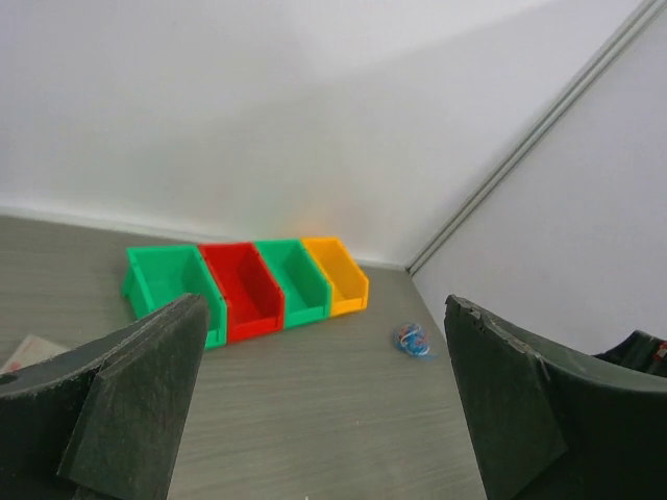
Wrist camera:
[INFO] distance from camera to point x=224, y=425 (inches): 24.0
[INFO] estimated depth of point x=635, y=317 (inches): 30.0
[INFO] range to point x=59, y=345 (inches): 21.6
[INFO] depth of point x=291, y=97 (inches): 28.4
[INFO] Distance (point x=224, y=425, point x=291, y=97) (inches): 21.7
